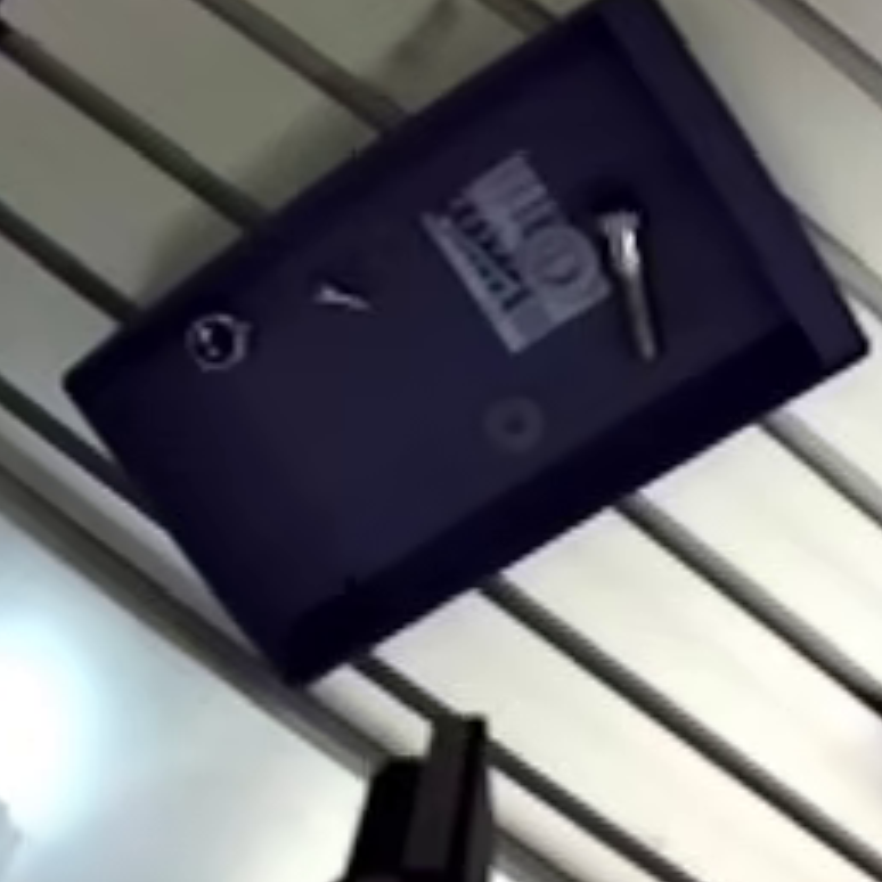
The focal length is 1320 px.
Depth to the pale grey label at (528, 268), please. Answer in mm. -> about 380 millimetres
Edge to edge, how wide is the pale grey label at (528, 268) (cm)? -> about 3.7 centimetres
